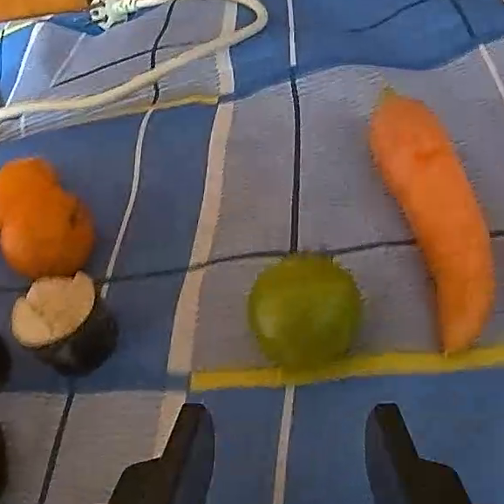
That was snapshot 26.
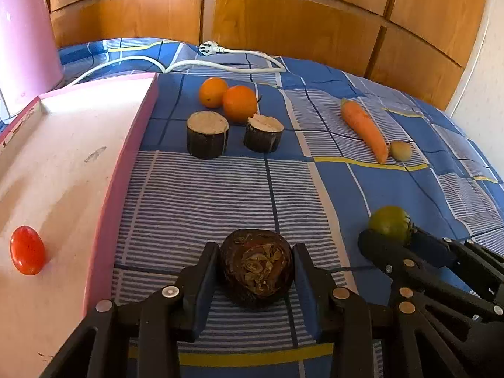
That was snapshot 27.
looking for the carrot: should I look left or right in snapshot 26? right
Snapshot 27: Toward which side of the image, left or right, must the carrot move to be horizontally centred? left
